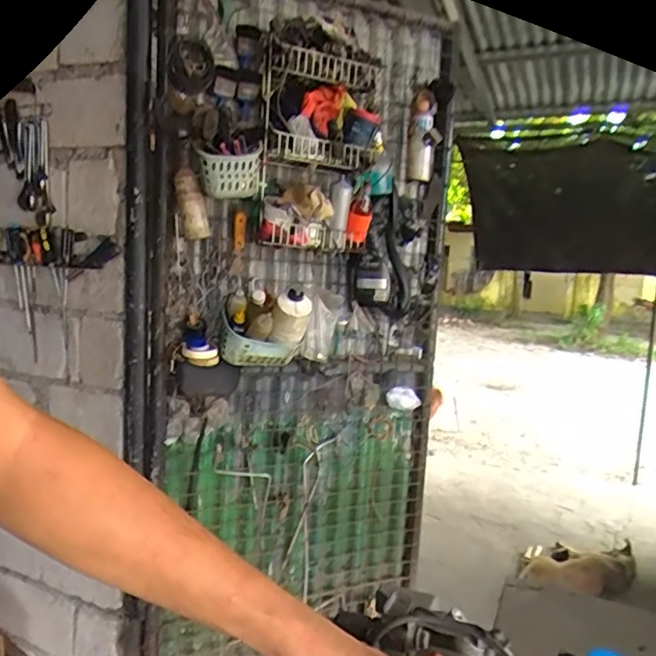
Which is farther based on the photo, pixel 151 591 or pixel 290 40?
pixel 290 40

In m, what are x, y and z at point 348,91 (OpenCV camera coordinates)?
(0.054, -0.621, 1.493)

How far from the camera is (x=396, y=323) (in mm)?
1785

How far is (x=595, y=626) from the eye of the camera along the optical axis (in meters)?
0.979

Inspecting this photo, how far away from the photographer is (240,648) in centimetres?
166.5

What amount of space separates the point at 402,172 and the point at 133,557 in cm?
149.4

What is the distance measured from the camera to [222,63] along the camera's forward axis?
138.4 centimetres

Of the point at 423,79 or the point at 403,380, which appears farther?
the point at 403,380

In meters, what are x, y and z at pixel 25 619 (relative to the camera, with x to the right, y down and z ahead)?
(-0.914, 0.881, 1.716)

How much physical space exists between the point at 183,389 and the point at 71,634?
2.705 feet

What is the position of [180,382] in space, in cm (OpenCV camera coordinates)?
(-38.6, 14.2, 148.3)

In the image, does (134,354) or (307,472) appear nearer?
(134,354)

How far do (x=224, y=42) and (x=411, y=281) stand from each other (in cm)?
83.0

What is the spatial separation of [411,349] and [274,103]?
2.839 feet

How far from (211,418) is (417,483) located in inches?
29.48

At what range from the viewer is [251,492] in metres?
1.628

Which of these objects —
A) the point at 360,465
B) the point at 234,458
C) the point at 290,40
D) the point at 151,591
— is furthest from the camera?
the point at 360,465

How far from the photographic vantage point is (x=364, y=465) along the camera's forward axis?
179.2 cm

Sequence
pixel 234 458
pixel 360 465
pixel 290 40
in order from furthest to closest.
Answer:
pixel 360 465 > pixel 234 458 > pixel 290 40

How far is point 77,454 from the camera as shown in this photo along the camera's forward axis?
1.313ft

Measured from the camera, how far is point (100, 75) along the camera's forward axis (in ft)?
4.667

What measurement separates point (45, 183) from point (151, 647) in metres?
1.270

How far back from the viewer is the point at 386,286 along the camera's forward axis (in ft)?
5.217
